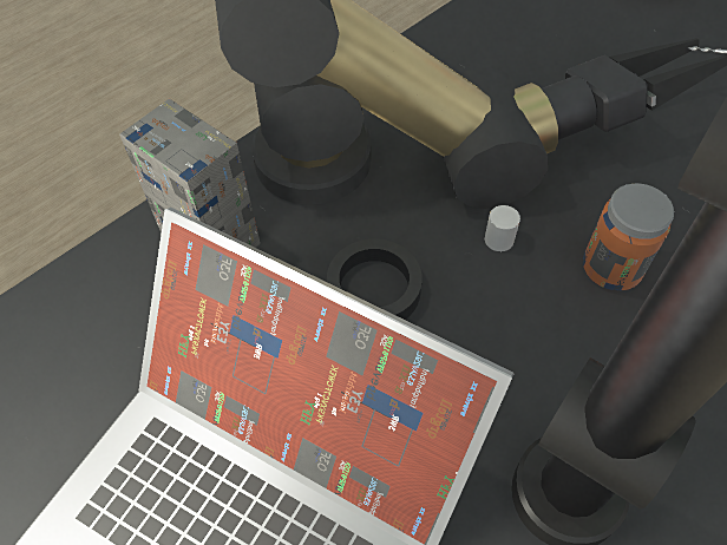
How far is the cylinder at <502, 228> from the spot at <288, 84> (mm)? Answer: Around 273 millimetres
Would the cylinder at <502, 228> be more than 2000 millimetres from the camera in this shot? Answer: No
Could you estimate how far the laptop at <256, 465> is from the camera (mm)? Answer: Around 665 millimetres
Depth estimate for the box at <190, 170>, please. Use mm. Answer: Around 665 millimetres
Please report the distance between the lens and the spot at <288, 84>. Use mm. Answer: Around 708 millimetres
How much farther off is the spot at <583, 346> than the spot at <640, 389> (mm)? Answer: Around 343 millimetres
